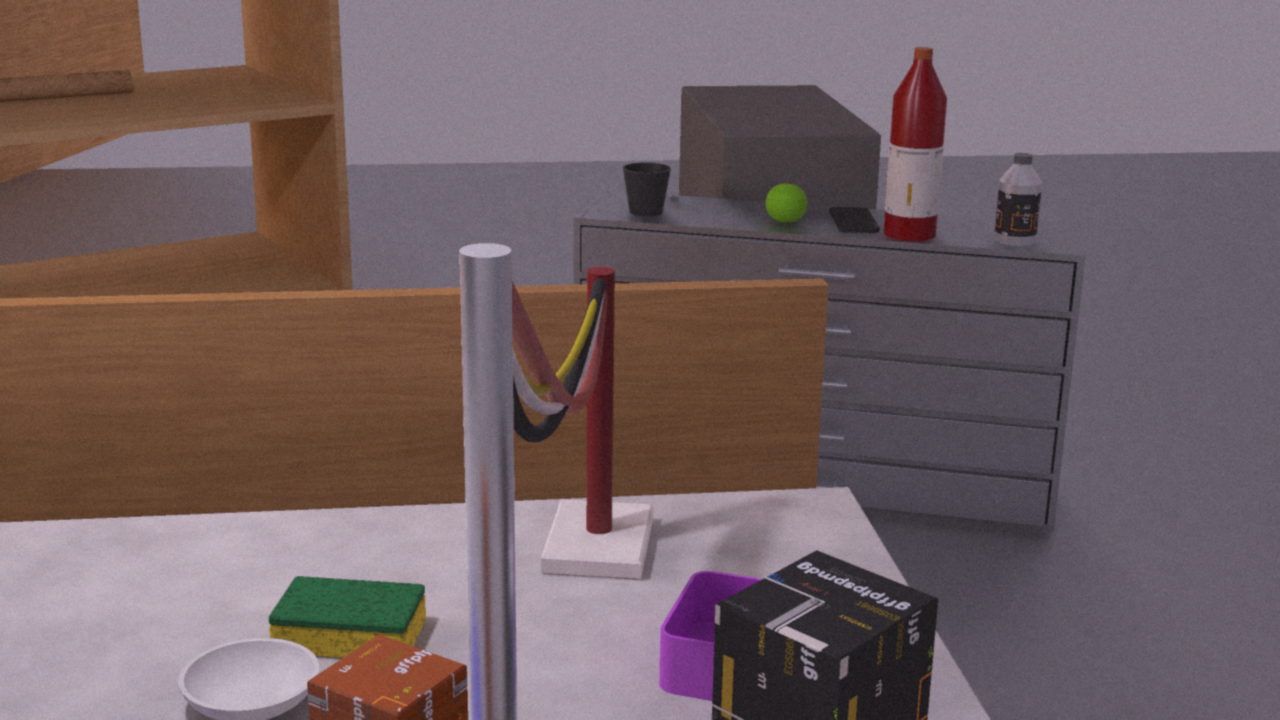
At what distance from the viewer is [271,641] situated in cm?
97.4

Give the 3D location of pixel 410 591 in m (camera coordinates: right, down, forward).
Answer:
(-0.149, 0.150, 1.024)

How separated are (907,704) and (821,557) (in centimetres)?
7.4

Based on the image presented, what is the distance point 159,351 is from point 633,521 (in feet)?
1.40

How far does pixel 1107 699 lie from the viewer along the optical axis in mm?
2219

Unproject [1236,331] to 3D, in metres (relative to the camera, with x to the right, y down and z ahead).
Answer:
(1.421, -0.068, 3.756)

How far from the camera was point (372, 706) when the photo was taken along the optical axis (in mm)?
590

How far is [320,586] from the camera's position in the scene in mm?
1029

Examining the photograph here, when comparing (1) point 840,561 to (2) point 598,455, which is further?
(2) point 598,455

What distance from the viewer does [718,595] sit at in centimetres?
103.3

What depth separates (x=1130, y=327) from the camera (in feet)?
12.38

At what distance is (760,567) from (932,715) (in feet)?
0.68

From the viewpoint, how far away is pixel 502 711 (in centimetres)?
71.5

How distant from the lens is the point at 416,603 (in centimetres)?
101.1

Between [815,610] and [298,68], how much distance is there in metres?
1.31

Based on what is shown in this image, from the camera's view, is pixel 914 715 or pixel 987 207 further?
pixel 987 207

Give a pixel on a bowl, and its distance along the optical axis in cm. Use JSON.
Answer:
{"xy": [248, 679], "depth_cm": 96.3}

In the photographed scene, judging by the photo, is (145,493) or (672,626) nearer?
(672,626)
